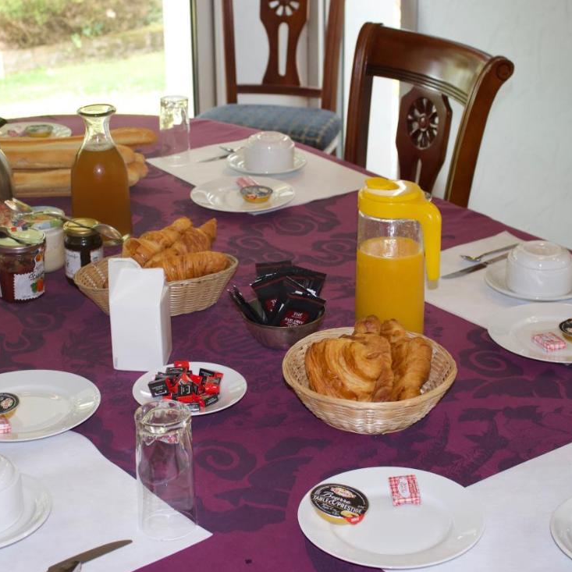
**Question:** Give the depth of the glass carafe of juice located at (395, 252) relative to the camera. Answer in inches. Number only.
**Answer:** 85.1

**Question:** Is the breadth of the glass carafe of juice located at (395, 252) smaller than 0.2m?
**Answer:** yes

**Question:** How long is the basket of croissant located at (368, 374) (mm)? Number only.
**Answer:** 207

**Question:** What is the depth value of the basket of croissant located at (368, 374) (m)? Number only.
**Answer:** 1.903

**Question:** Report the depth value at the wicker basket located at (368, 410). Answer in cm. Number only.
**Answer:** 188.5

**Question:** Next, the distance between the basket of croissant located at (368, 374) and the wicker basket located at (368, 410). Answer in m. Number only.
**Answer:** 0.044

